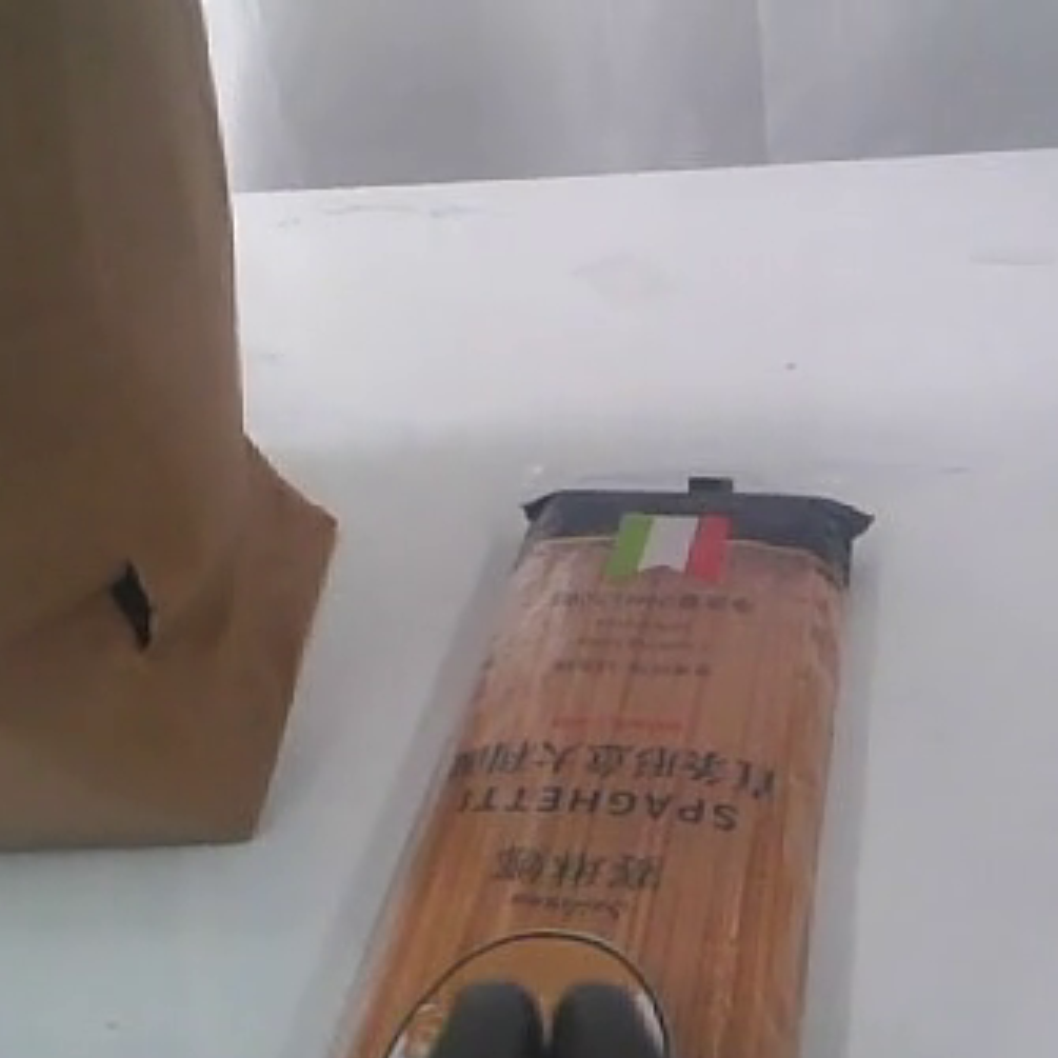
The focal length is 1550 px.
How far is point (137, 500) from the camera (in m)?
0.340
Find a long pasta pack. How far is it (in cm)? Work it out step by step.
Location: (620, 829)
Edge pixels: (408, 856), (800, 1007)
Apparent size = sqrt((800 - 408)^2 + (1007 - 856)^2) = 420 px
Physical size ≈ 8.8 cm
Depth = focal length * physical size / apparent size = 1550 * 8.8 / 420 = 32.5 cm
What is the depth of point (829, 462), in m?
0.479
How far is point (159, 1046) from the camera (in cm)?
32.1
